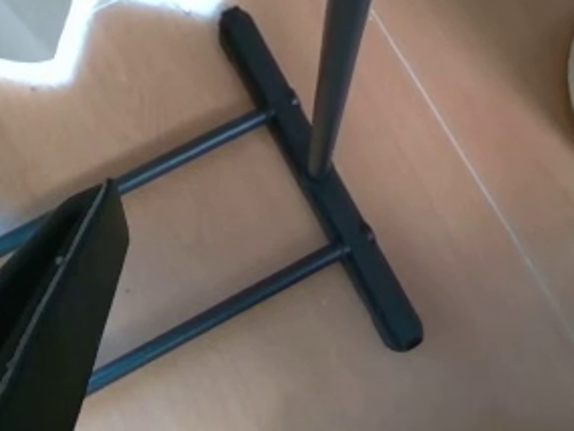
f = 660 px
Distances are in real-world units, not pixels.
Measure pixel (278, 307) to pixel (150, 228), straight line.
Just about 6.1 in.
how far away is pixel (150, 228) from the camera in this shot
That's 27.0 in.
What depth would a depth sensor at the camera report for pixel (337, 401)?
It's roughly 25.6 in from the lens.
